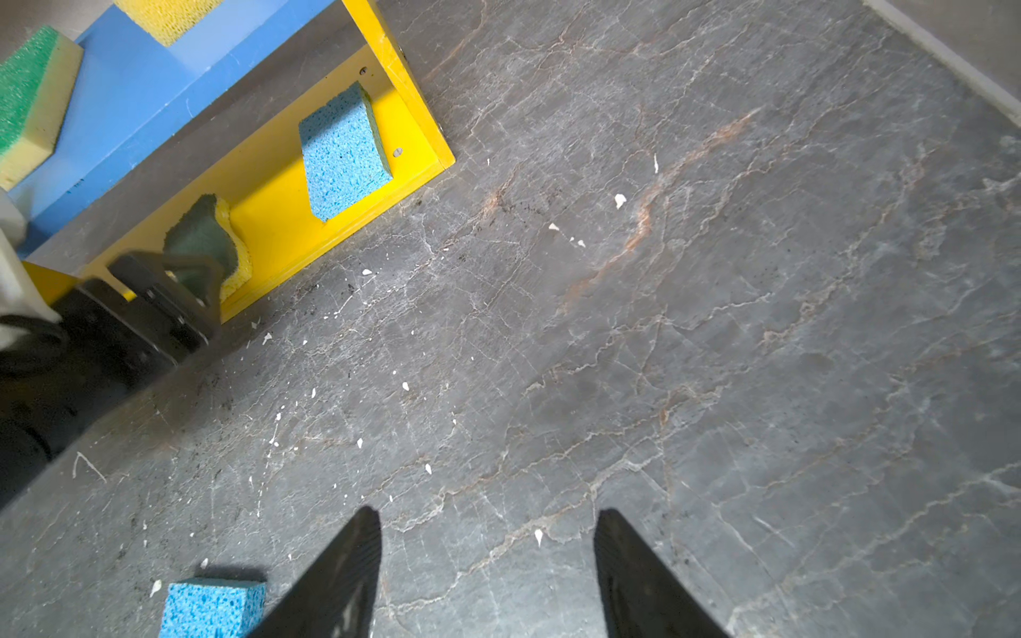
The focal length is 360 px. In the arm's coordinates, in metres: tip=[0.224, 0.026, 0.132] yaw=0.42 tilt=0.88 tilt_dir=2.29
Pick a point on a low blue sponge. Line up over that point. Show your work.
Low blue sponge: pixel (210, 607)
Spot straight below the gripper: (565, 492)
Offset right in the image ≈ -0.240 m
Offset up in the image ≈ -0.074 m
Image right, in the arm's axes = (cos(yaw), sin(yaw)) = (cos(0.42), sin(0.42)) = (0.913, 0.408)
Image up, in the arm's axes = (-sin(yaw), cos(yaw)) = (-0.408, 0.913)
Move = offset right × image right + offset up × image up = -0.240 × (0.913, 0.408) + (-0.074) × (-0.408, 0.913) = (-0.189, -0.165) m
Target = tip + move = (0.224, 0.026) + (-0.189, -0.165) = (0.035, -0.139) m
Distance to move = √((-0.189)² + (-0.165)²) = 0.251 m
Already lined up (within 0.02 m)? 0.251 ≥ 0.02, so no
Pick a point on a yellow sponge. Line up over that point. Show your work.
Yellow sponge: pixel (168, 30)
Spot straight below the gripper: (565, 492)
Offset right in the image ≈ -0.198 m
Offset up in the image ≈ 0.239 m
Image right, in the arm's axes = (cos(yaw), sin(yaw)) = (cos(0.42), sin(0.42)) = (0.913, 0.408)
Image up, in the arm's axes = (-sin(yaw), cos(yaw)) = (-0.408, 0.913)
Move = offset right × image right + offset up × image up = -0.198 × (0.913, 0.408) + 0.239 × (-0.408, 0.913) = (-0.278, 0.137) m
Target = tip + move = (0.224, 0.026) + (-0.278, 0.137) = (-0.054, 0.163) m
Distance to move = √((-0.278)² + 0.137²) = 0.310 m
Already lined up (within 0.02 m)? 0.310 ≥ 0.02, so no
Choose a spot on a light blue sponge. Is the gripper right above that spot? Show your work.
Light blue sponge: pixel (342, 147)
Spot straight below the gripper: (565, 492)
Offset right in the image ≈ -0.178 m
Offset up in the image ≈ 0.263 m
Image right, in the arm's axes = (cos(yaw), sin(yaw)) = (cos(0.42), sin(0.42)) = (0.913, 0.408)
Image up, in the arm's axes = (-sin(yaw), cos(yaw)) = (-0.408, 0.913)
Move = offset right × image right + offset up × image up = -0.178 × (0.913, 0.408) + 0.263 × (-0.408, 0.913) = (-0.270, 0.167) m
Target = tip + move = (0.224, 0.026) + (-0.270, 0.167) = (-0.046, 0.193) m
Distance to move = √((-0.270)² + 0.167²) = 0.317 m
Lined up (within 0.02 m)? 0.317 ≥ 0.02, so no
